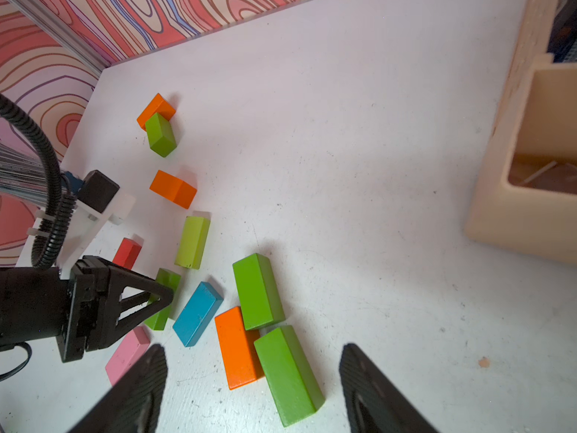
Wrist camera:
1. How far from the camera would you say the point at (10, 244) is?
20 in
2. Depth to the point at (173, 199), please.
12 in
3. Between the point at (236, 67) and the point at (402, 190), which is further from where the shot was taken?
The point at (236, 67)
